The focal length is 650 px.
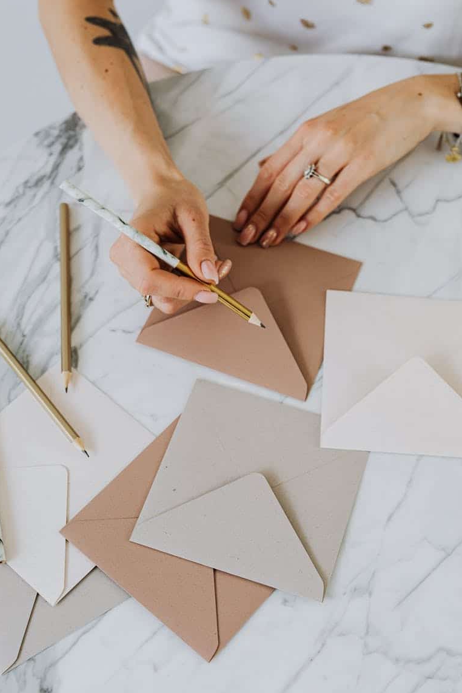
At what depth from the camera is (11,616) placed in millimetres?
530

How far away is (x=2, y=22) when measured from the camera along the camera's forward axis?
1.56 meters

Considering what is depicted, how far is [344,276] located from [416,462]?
0.22m

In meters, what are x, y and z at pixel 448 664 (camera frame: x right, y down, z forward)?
(0.17, 0.25, 0.50)

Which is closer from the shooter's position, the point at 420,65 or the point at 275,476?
the point at 275,476

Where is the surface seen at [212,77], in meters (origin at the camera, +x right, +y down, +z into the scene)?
(-0.02, -0.34, 0.84)

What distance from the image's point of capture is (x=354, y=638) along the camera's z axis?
513 mm

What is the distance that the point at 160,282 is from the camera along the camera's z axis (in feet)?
1.97

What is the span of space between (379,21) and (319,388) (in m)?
0.53

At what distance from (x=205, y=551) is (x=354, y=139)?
18.5 inches

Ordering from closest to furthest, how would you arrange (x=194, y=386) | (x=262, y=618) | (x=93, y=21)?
(x=262, y=618), (x=194, y=386), (x=93, y=21)

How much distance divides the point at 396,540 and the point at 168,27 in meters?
0.81

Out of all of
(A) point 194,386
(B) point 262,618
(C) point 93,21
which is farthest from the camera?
(C) point 93,21

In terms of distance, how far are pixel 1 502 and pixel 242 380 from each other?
0.81ft

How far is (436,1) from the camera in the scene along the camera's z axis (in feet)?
2.66

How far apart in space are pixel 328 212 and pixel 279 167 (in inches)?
3.0

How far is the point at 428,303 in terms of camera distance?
670 mm

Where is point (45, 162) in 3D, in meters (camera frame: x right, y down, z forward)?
(-0.23, -0.22, 0.79)

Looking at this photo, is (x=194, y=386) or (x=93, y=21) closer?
(x=194, y=386)

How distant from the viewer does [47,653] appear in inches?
20.4

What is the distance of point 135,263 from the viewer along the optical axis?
611 millimetres

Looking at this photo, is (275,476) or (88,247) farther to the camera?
(88,247)

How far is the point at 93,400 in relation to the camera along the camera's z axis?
2.08 ft
